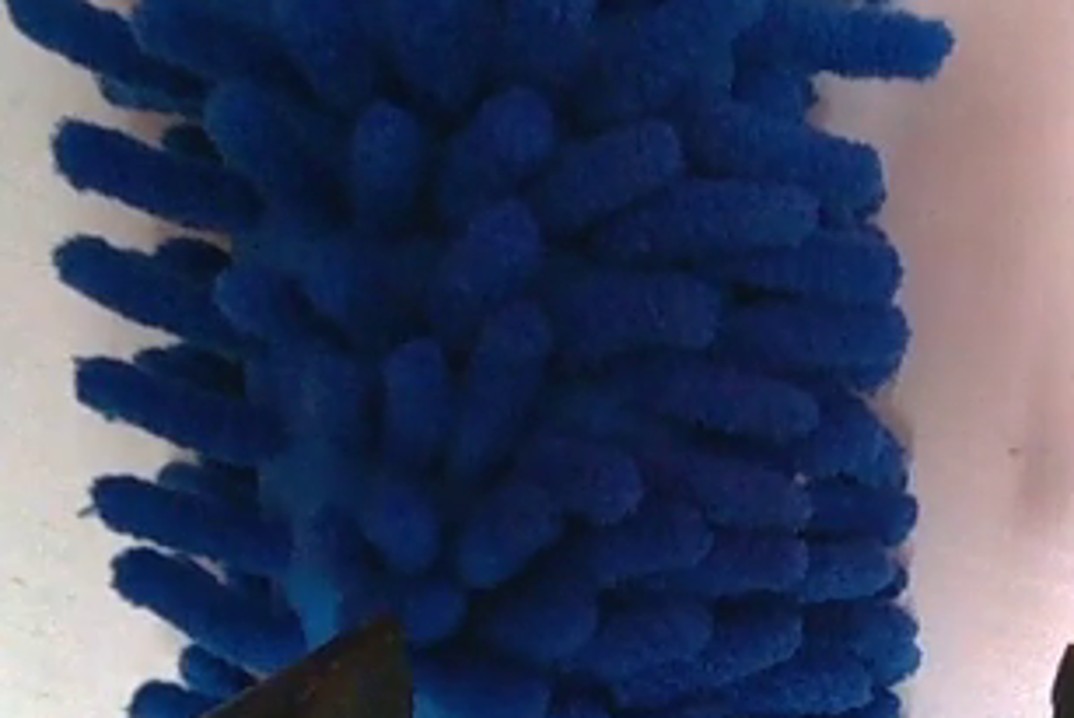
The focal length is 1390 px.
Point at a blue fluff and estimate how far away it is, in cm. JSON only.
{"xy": [512, 288], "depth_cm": 13.5}
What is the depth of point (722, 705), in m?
0.151
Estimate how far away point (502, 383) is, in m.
0.136
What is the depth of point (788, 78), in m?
0.143
